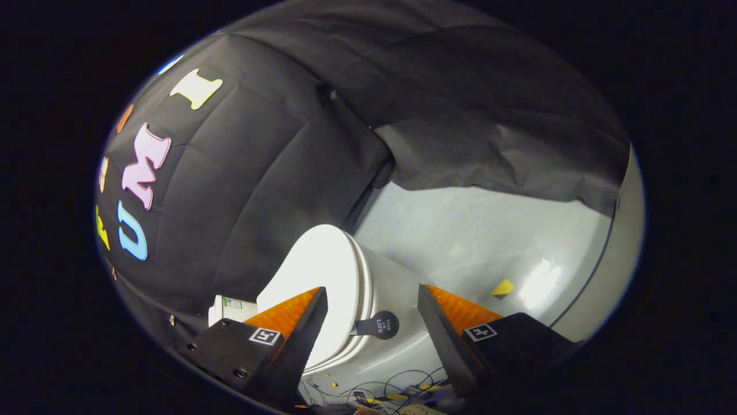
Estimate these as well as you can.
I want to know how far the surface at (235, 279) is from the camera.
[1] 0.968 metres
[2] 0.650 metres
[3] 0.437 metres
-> 2
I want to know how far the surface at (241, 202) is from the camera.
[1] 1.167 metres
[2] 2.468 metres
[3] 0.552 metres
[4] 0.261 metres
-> 3
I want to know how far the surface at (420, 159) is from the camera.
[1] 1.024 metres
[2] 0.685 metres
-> 2
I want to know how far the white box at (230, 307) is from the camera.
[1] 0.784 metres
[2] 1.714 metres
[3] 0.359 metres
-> 3
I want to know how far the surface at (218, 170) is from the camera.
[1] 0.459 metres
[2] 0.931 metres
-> 1
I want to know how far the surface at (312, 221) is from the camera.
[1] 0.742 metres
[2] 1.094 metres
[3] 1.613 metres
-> 1
